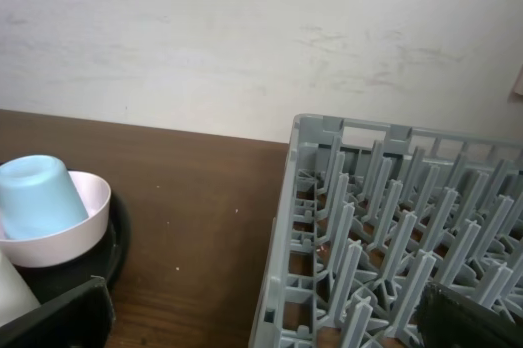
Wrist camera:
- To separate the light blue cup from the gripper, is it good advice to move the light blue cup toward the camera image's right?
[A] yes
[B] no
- B
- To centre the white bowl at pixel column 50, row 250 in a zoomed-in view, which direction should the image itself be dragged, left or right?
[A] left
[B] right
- B
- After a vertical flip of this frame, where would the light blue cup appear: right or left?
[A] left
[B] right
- A
